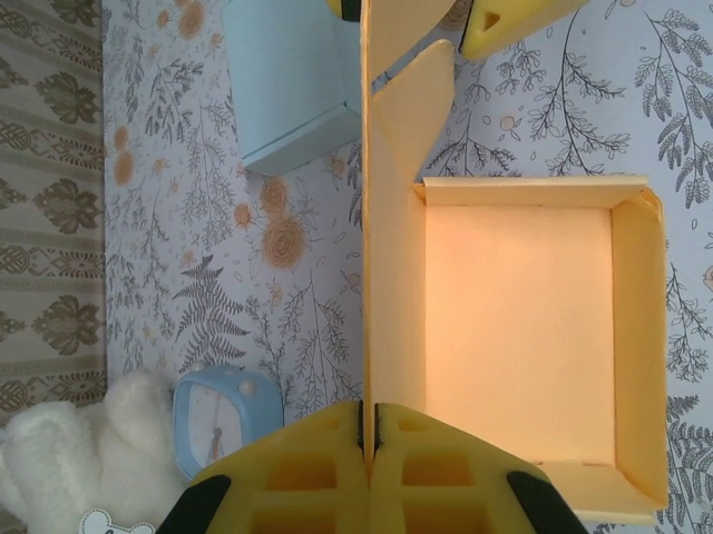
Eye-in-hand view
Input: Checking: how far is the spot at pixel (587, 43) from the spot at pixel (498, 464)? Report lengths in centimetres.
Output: 27.1 cm
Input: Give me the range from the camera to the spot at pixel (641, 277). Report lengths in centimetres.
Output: 20.3 cm
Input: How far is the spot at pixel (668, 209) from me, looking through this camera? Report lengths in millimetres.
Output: 224 mm
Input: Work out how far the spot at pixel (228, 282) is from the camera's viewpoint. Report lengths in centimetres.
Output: 39.3 cm
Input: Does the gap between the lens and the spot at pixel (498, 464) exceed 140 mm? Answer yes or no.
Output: no
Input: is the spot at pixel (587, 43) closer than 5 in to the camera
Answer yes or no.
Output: no
